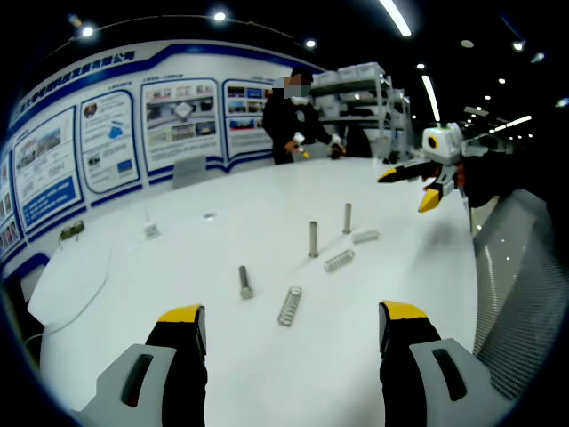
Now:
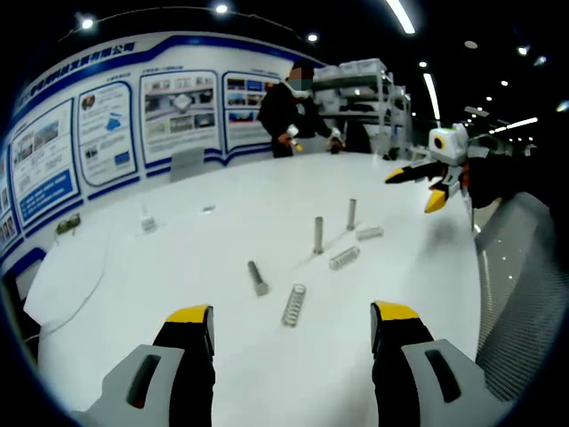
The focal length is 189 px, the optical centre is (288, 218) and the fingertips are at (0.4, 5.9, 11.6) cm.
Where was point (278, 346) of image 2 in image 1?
[275, 347]
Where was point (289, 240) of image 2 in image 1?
[285, 245]
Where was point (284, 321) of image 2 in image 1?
[280, 322]
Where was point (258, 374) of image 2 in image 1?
[253, 373]
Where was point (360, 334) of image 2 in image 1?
[362, 336]
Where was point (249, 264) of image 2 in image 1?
[240, 269]
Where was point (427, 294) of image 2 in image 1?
[425, 295]
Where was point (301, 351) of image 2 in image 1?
[296, 351]
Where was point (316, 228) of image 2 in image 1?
[311, 232]
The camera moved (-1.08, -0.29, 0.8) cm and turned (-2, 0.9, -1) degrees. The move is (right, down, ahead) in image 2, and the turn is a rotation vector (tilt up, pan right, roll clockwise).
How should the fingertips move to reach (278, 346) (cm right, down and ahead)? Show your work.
Match in image 1: (275, 347)
Lens distortion: too large to triangulate
Depth by eye ≈ 14.9 cm
Right of the camera ≈ -1.0 cm
Down from the camera ≈ 12.1 cm
Offset = (right, down, depth) − fingertips = (-1.0, 12.1, 14.9) − (0.4, 5.9, 11.6) = (-1.4, 6.2, 3.3) cm
Is that point where the fingertips would close? no
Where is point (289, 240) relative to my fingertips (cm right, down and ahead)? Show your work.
Match in image 1: (285, 245)
Lens distortion: small
With the camera's turn undone = (285, 245) rotated by (2, -0.9, 1) degrees = (282, 238)
Shift in x = 282 − 289 = -7 px, too small to triangulate
Depth by eye ≈ 32.2 cm
Right of the camera = (x − centre x) × depth / focal length = (289 − 288) × 32.2 / 189 = 0.2 cm
Down from the camera = (y − centre y) × depth / focal length = (240 − 218) × 32.2 / 189 = 3.7 cm
Offset = (right, down, depth) − fingertips = (0.2, 3.7, 32.2) − (0.4, 5.9, 11.6) = (-0.2, -2.2, 20.6) cm
Is that point where the fingertips would close? no
